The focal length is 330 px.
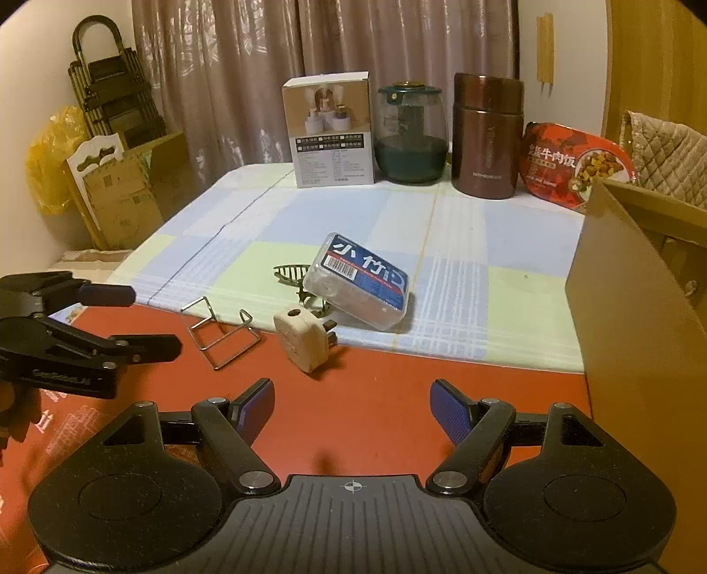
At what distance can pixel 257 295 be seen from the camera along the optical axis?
13.25 inches

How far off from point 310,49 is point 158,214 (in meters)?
0.87

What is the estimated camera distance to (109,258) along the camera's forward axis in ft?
3.26

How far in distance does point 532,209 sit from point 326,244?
34.8cm

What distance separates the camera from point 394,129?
45.3cm

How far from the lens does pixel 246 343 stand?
29.0cm

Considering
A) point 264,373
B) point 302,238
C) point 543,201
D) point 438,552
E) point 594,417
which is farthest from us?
point 543,201

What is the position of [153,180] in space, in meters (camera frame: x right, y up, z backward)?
(-0.665, 0.420, -0.901)

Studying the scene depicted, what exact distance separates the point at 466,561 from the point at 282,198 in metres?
0.54

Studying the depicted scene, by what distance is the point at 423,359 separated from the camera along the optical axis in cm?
25.9

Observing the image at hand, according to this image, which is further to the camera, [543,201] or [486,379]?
[543,201]

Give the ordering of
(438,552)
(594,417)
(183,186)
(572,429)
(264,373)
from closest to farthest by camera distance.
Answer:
(438,552) < (572,429) < (594,417) < (264,373) < (183,186)

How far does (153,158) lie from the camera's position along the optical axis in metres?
0.87

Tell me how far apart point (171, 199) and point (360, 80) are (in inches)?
35.46

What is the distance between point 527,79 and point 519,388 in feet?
3.84

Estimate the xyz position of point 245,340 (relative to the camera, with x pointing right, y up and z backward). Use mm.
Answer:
(-98, -32, -292)

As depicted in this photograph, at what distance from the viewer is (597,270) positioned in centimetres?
21.2

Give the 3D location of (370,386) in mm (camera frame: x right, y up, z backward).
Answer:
(14, -60, -245)

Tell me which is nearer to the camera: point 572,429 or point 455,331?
point 572,429

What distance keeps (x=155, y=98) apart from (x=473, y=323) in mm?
2004

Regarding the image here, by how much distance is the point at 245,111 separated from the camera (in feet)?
4.43

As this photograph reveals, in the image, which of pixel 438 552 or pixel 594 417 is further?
pixel 594 417

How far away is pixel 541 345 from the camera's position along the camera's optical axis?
0.25 m
